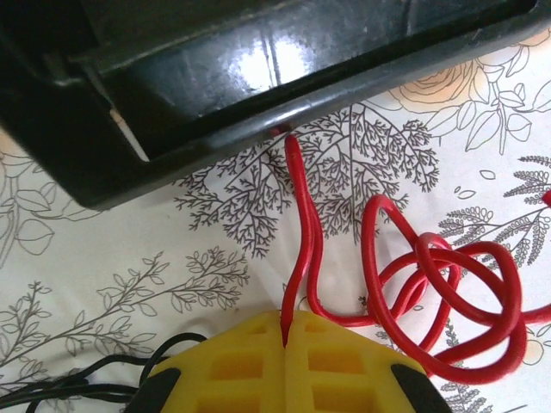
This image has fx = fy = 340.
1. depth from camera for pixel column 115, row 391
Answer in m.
Maybe 0.089 metres.
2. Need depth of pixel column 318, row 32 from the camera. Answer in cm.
Looks like 6.3 centimetres.
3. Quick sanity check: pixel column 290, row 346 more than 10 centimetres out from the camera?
no
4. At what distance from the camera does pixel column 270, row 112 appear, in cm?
The camera is 6.9 centimetres from pixel column 270, row 112.
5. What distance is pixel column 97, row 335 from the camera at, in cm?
Around 9.0 centimetres.
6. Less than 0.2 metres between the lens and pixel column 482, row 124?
yes
